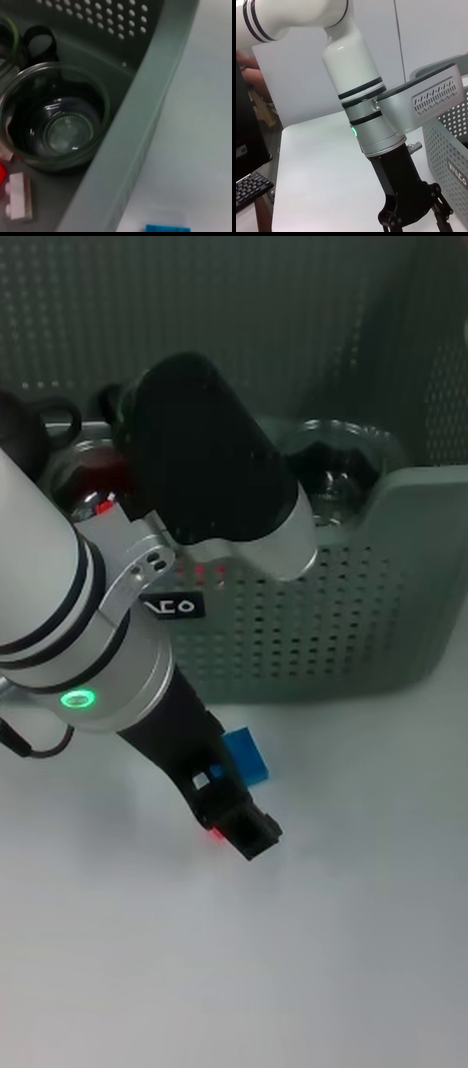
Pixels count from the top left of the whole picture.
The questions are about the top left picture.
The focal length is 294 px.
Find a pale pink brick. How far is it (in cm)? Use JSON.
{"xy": [18, 196], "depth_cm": 20.5}
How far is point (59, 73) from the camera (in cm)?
21.6
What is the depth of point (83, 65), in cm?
26.7
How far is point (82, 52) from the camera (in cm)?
27.2
